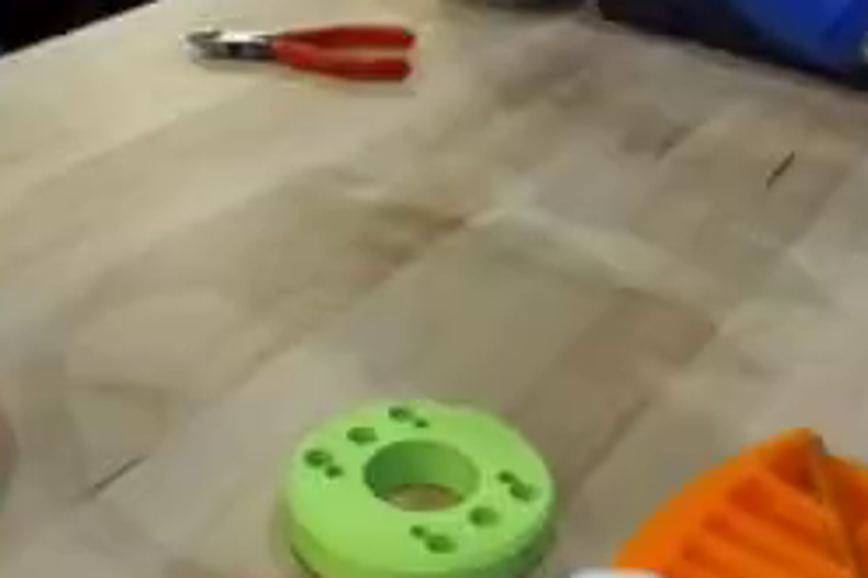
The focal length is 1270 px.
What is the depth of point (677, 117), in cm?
73.6
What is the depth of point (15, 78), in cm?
70.9
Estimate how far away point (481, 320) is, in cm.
54.2
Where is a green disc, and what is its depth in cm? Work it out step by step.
Pixel: (418, 495)
Opposite edges: (288, 504), (551, 504)
Size in pixels = 551 - 288 = 263 px
Actual size ~ 8.4 cm
Distance = focal length * actual size / size in pixels = 1270 * 8.4 / 263 = 40.6 cm
